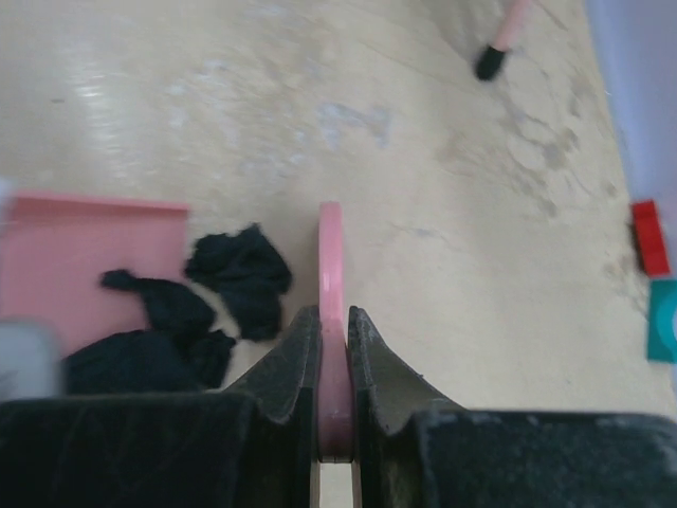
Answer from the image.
the spot at x=176, y=132 camera range: 26.5 centimeters
the spot at x=347, y=198 camera range: 30.6 centimeters
the spot at x=555, y=486 camera range: 3.0 centimeters
the spot at x=293, y=271 camera range: 28.7 centimeters
